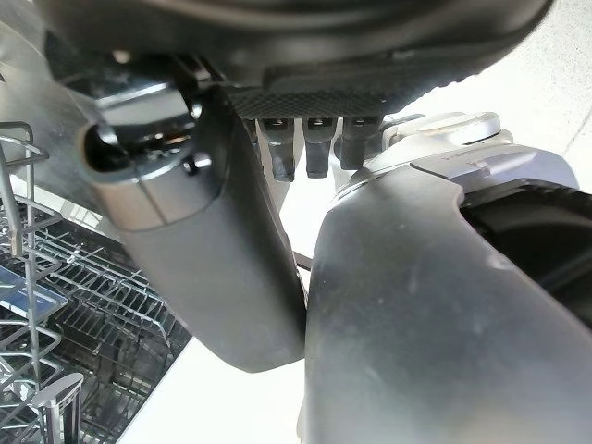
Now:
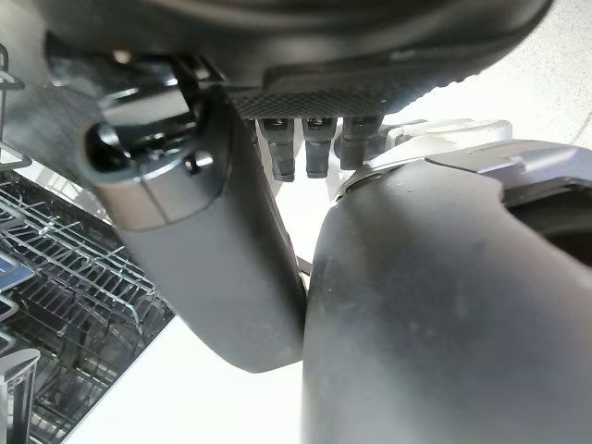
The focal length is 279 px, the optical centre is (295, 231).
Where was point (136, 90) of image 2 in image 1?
moved
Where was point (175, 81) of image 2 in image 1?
moved
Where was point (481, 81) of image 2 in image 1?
hidden
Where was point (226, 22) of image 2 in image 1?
on the gripper
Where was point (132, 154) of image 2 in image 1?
on the gripper
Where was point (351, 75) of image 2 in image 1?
on the gripper
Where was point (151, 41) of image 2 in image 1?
on the gripper
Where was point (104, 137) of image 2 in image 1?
on the gripper
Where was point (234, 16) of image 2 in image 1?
on the gripper
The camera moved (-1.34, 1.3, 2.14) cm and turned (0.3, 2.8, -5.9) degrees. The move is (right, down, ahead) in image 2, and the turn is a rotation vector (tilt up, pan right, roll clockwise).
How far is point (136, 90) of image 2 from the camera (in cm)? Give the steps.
Same point in image 1: it moved, so can't triangulate
Depth ≈ 4.9 cm
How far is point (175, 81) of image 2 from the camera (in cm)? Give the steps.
Same point in image 1: it moved, so can't triangulate
Depth ≈ 4.9 cm
